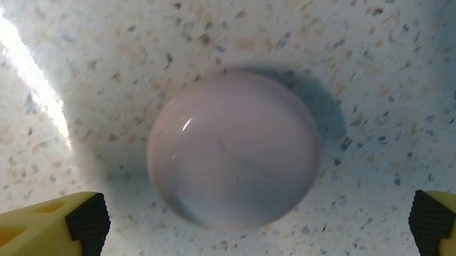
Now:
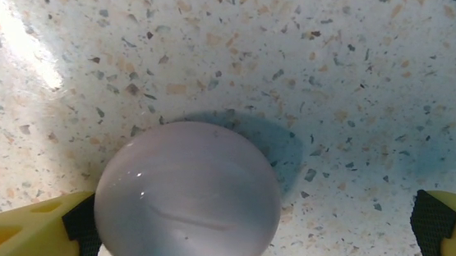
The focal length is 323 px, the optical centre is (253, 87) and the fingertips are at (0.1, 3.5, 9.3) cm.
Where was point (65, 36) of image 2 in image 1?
out of view
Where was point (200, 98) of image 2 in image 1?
[266, 56]
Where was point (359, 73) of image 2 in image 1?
[407, 52]
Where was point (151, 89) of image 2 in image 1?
[222, 41]
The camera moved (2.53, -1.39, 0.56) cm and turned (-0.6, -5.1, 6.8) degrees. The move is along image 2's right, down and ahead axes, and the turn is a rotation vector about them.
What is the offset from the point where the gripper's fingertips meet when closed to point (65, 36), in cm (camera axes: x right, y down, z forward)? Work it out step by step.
Same point in image 1: out of view, so can't triangulate
Depth ≈ 7.9 cm
Right of the camera = (x − centre x) × depth / focal length = (65 − 253) × 7.9 / 323 = -4.6 cm
Down from the camera = (y − centre y) × depth / focal length = (36 − 87) × 7.9 / 323 = -1.2 cm
Offset = (right, down, depth) − fingertips = (-4.6, -1.2, 7.9) − (0.1, 3.5, 9.3) = (-4.7, -4.7, -1.4) cm
Is that point where the fingertips would close? no
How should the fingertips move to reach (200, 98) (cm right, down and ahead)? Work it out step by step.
Same point in image 1: (266, 56)
Lens distortion: small
With the camera's turn undone = (266, 56) rotated by (0.6, 5.1, -6.8) degrees = (291, 49)
Shift in x = 291 − 200 = 91 px
Pixels from centre = 291 − 253 = 38 px
Depth = (focal length × move right − pixels from centre × move ahead) / shift = (323 × 2.53 − 38 × 0.56) / 91 = (817.19 − 21.28) / 91 = 795.91 / 91 = 8.7 cm
Right of the camera = (x − centre x) × depth / focal length = (200 − 253) × 8.7 / 323 = -1.4 cm
Down from the camera = (y − centre y) × depth / focal length = (98 − 87) × 8.7 / 323 = 0.3 cm
Offset = (right, down, depth) − fingertips = (-1.4, 0.3, 8.7) − (0.1, 3.5, 9.3) = (-1.5, -3.2, -0.6) cm
Is that point where the fingertips would close? no
